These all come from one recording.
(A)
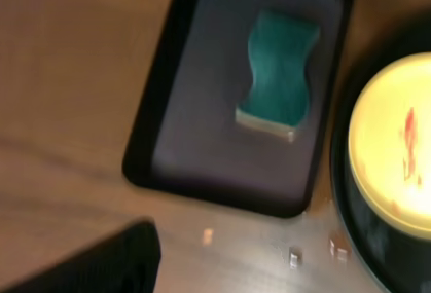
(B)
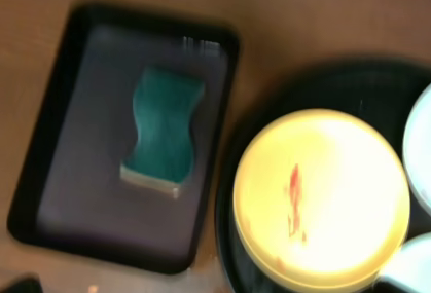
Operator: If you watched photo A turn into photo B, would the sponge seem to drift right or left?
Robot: left
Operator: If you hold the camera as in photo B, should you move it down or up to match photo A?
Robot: down
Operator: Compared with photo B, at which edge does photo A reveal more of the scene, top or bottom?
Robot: bottom
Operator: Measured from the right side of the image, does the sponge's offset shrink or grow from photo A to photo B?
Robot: grow
